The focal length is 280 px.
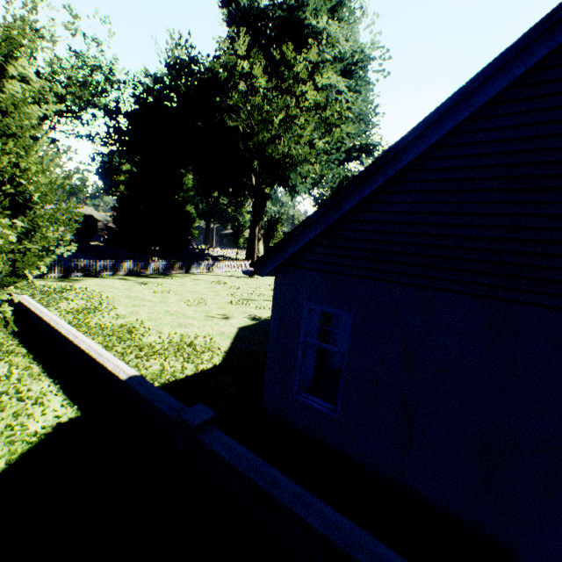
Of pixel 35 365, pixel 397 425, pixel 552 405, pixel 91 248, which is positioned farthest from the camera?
pixel 91 248

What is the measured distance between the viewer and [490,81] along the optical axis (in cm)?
342

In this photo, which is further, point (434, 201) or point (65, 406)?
point (65, 406)

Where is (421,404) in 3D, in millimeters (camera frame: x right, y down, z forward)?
(2216, 1952, 4445)

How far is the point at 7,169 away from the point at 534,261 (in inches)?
367

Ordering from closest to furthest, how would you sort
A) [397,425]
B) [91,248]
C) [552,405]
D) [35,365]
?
[552,405] < [397,425] < [35,365] < [91,248]

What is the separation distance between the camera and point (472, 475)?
13.4 ft

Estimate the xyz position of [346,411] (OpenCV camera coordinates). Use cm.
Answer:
(121, 242, 521)

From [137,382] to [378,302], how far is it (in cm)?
505

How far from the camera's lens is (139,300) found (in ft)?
51.1

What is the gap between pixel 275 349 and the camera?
614cm

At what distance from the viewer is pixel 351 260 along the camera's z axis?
16.4ft

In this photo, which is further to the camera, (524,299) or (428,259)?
(428,259)

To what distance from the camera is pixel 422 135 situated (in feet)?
12.7

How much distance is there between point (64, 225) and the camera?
6.65 metres

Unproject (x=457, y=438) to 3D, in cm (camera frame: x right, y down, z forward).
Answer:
(262, 234, 417)

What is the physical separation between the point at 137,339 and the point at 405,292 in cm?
935

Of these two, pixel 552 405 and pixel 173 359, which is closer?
pixel 552 405

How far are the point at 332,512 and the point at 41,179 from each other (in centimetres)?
823

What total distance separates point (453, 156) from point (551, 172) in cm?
112

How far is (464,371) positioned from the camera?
4.08 m

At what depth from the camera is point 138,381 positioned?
584 centimetres

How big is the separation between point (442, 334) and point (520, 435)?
1.55m
